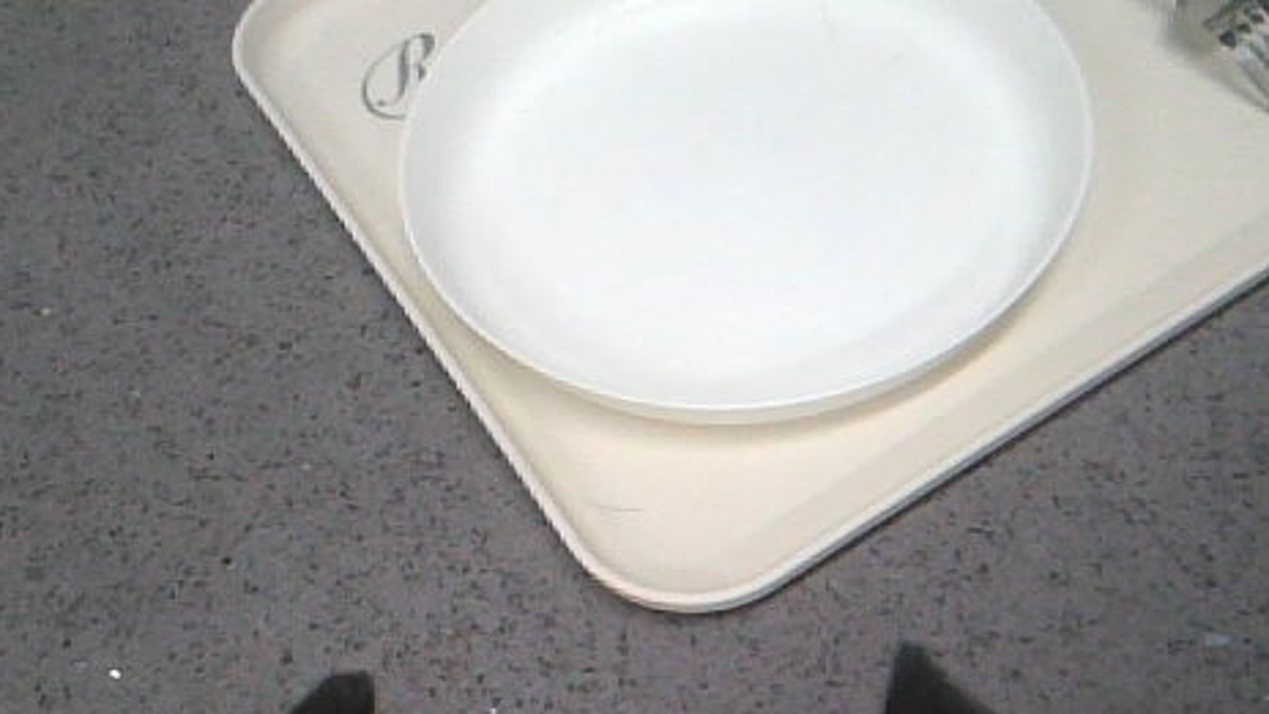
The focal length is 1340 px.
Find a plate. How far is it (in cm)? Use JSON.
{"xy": [747, 157], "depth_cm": 37.6}
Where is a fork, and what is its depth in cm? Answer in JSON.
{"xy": [1234, 6], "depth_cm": 36.7}
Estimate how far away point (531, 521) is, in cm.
32.4
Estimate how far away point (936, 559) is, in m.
0.307
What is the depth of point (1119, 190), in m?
0.356
